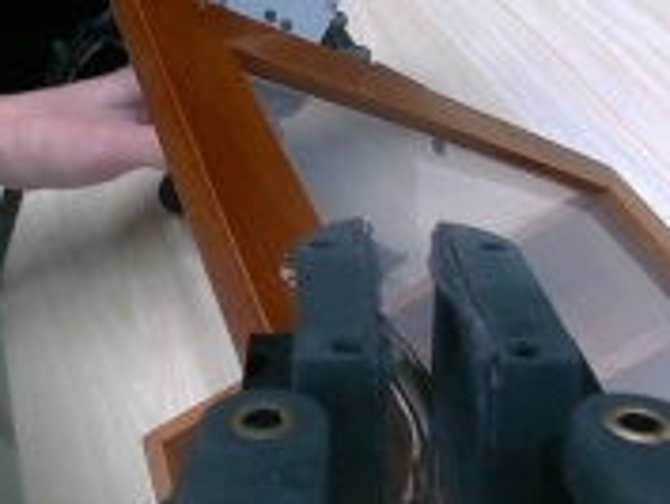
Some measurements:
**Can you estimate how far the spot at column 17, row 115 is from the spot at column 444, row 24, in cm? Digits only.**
24.2

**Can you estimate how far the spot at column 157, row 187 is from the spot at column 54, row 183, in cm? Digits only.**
10.9

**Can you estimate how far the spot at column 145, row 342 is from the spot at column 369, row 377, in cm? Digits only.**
34.5

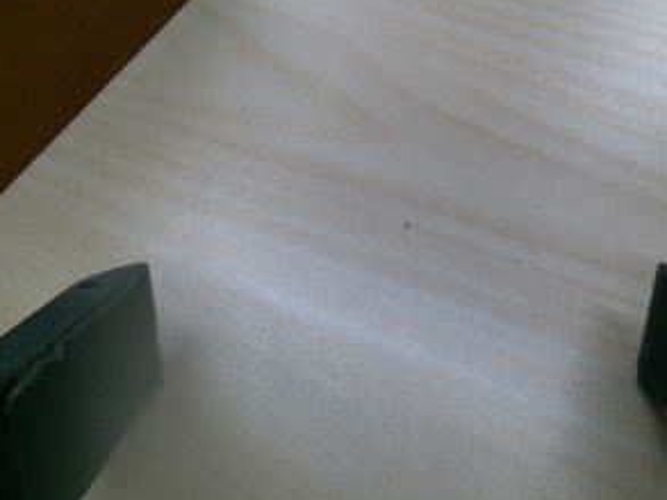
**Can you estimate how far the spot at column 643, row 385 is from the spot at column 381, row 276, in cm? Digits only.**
5.9

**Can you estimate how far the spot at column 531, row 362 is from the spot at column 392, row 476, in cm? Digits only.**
3.8

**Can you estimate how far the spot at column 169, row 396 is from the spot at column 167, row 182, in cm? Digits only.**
5.4

